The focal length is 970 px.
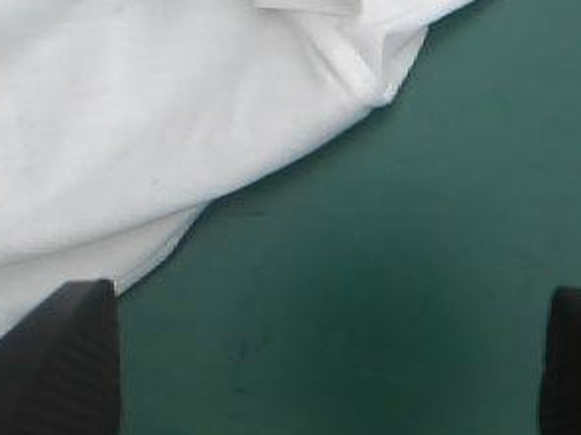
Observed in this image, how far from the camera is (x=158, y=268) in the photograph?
0.970 feet

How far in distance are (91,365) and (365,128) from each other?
191 millimetres

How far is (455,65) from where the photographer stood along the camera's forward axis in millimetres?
290

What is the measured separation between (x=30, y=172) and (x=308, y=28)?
0.095 meters

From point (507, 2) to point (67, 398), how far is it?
0.727ft

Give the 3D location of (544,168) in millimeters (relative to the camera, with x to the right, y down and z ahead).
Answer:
(75, -14, 286)

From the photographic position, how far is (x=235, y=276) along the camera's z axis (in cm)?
29.3

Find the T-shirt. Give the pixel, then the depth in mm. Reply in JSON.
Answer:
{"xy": [28, 65], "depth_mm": 296}

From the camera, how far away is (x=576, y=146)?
0.938 feet

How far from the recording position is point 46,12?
291mm

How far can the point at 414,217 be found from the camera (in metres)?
0.289

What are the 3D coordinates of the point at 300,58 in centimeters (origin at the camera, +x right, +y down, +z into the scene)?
(0.3, -4.6, 27.6)

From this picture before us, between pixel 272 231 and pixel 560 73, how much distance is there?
0.323 feet

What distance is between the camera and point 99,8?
0.963ft

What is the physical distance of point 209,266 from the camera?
0.294 meters
